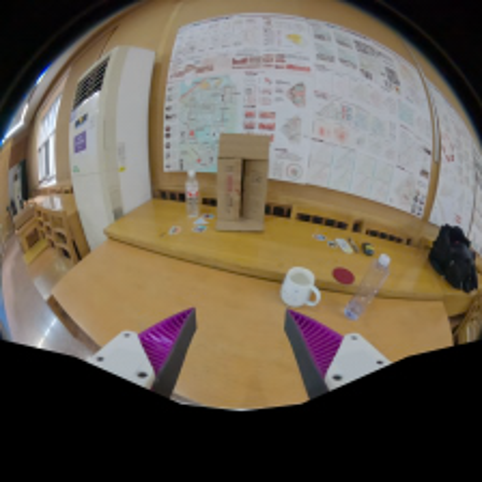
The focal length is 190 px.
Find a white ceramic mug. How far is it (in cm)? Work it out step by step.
Location: (298, 293)
Edge pixels: (282, 287), (315, 287)
Size in the image = 315 − 282 = 33 px
Actual size ≈ 9.3 cm
Depth = focal length × actual size / size in the image = 190 × 9.3 / 33 = 53.5 cm
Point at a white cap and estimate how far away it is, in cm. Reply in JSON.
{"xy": [384, 259], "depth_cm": 37.5}
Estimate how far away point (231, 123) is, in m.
0.843
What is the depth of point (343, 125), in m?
0.690
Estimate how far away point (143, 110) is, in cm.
78.0
